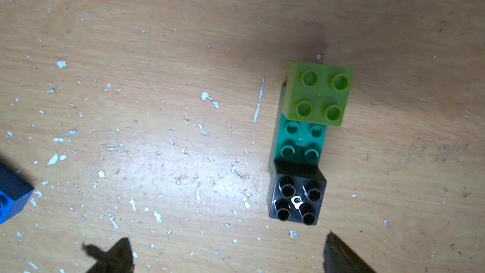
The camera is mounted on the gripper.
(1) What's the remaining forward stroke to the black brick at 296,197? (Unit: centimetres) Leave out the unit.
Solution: 4
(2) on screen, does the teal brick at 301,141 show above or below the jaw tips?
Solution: above
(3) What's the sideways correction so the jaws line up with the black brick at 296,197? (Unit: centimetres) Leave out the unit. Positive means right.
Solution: 5
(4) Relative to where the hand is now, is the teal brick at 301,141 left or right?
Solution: right
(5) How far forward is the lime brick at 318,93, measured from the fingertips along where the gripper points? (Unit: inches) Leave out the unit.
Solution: 2
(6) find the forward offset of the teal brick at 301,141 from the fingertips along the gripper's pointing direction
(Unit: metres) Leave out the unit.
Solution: 0.06
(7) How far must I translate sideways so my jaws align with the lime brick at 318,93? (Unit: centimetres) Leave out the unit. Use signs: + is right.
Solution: 5
